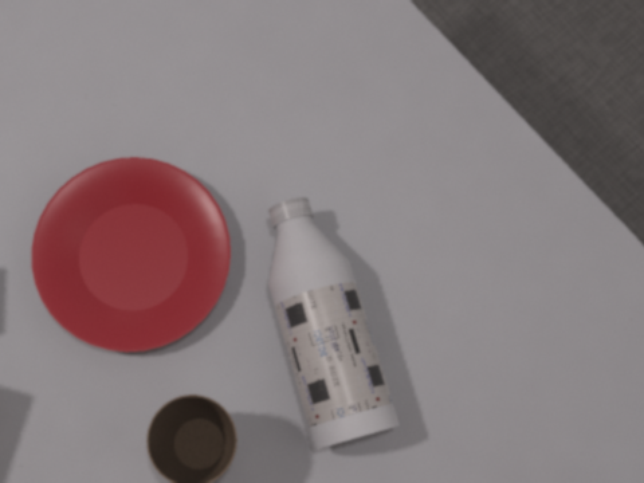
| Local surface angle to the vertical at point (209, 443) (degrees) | 90 |
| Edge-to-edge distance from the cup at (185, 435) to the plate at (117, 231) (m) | 0.049 |
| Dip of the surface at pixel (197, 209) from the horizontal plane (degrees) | 27 |
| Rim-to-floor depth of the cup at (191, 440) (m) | 0.084 |
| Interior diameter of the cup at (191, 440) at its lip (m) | 0.054 |
